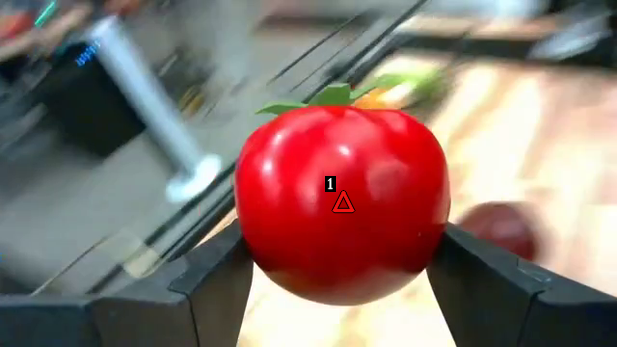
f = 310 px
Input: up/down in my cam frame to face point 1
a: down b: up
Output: b
